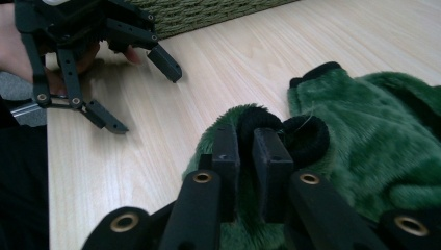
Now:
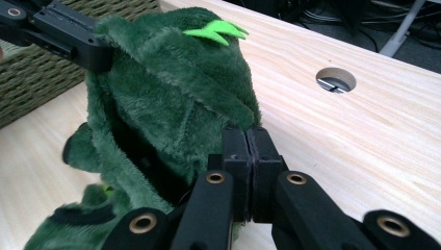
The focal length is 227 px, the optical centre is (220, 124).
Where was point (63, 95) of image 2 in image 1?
[240, 19]
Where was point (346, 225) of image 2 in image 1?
on the gripper
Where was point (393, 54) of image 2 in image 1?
out of view
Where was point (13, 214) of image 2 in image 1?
[204, 106]
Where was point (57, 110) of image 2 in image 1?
[235, 31]
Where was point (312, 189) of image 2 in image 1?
on the gripper
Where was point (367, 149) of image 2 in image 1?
out of view
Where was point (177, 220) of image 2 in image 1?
on the gripper
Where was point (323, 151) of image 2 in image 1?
out of view
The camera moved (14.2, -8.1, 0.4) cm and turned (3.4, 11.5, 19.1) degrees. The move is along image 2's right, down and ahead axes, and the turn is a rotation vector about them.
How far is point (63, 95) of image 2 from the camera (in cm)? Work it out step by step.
Same point in image 1: (240, 19)
Lens distortion: small
Without the rotation = (240, 19) rotated by (-3.4, -11.5, -19.1) degrees = (162, 40)
Shift in x = 162 - 63 = 99 px
Pixels from centre = 162 - 220 = -58 px
Depth = (focal length · move right - pixels from centre · move ahead) / shift = (227 · 14.2 - (-58) · 0.4) / 99 = (3223.4 - (-23.2)) / 99 = 3246.6 / 99 = 32.8 cm
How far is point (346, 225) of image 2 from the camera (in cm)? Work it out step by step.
Same point in image 1: it moves with the camera, so can't triangulate
Estimated depth ≈ 5.1 cm
